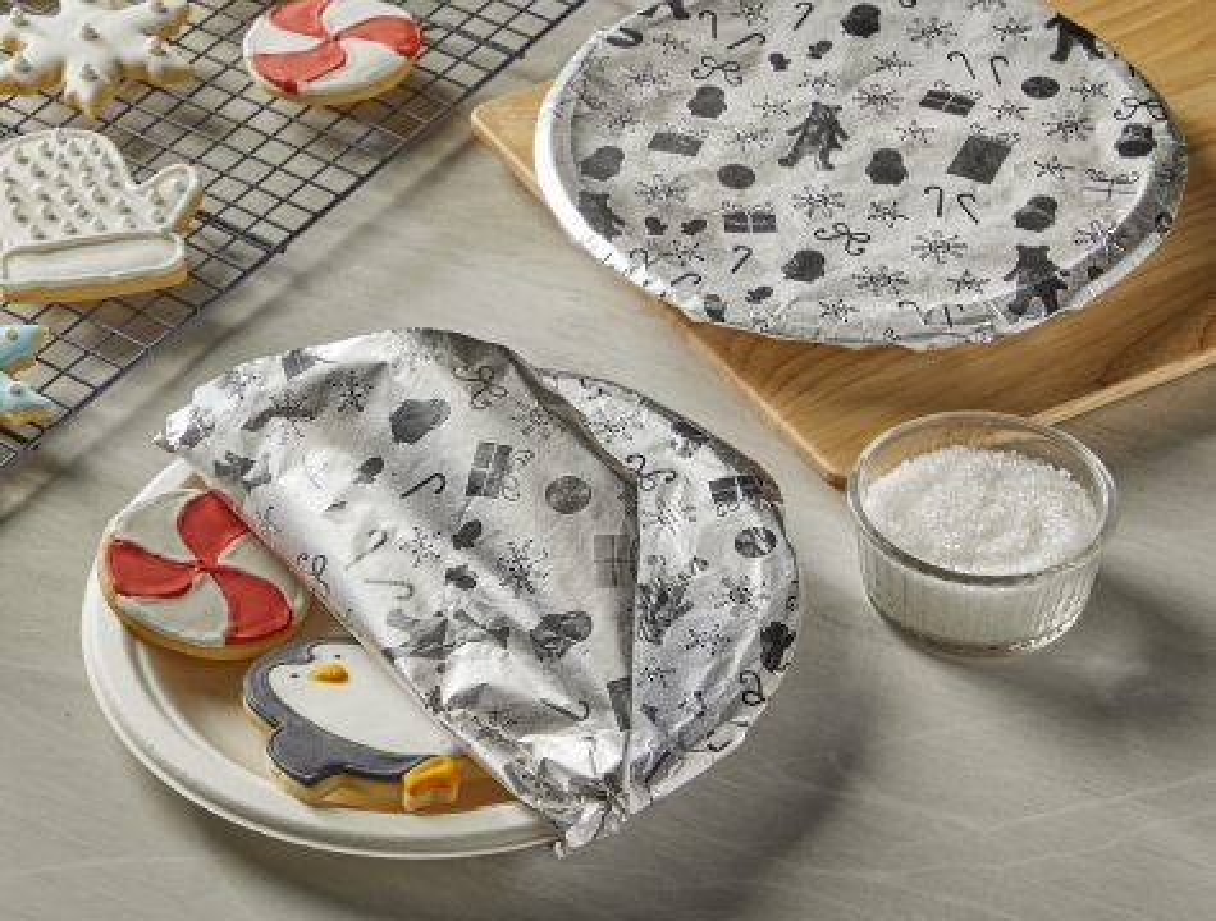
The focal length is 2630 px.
(1) What's the camera's distance to the decorated sugar cookie at (349, 727) in inches?
Solution: 32.0 in.
(2) how long is the red and white cookie at (198, 579)
Report lengths in inches.
Solution: 2.8 in.
(3) Tell me if the bowl of coarse sugar at (981, 530) would slide into a 2 in opening without touching the sides. True or false?
Solution: False.
(4) For my lab report, what is the width of the glass bowl at (971, 594) in inches?
Solution: 3.4 in.
(5) What's the camera depth reading for the bowl of coarse sugar at (981, 530) in inches?
Solution: 34.0 in.
(6) How far off is the red and white cookie at (198, 579) from whoever took this picture in inches?
Solution: 34.0 in.
